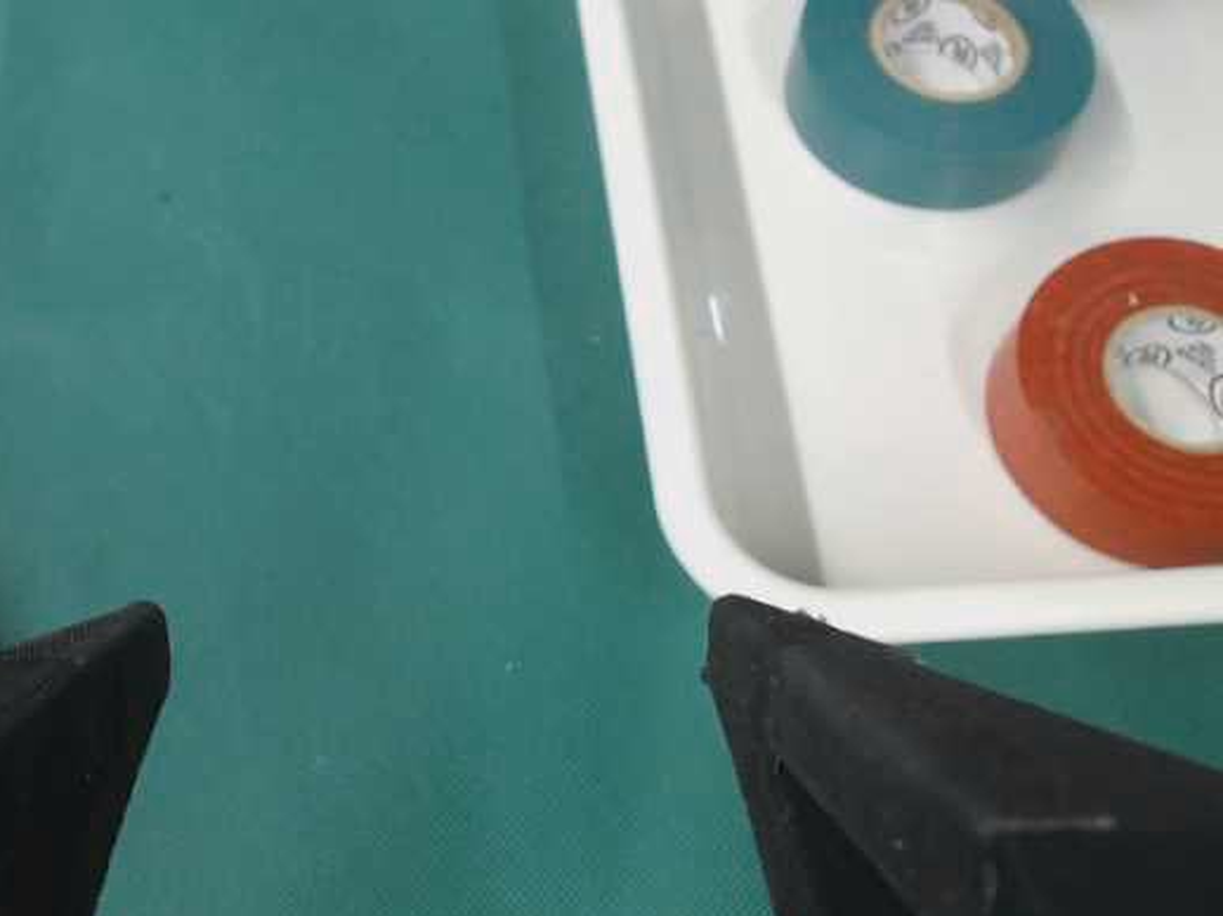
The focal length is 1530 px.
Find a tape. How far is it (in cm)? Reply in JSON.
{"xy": [943, 105], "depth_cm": 35.2}
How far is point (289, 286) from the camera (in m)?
0.350
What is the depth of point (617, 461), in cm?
33.2
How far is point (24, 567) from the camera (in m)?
0.317
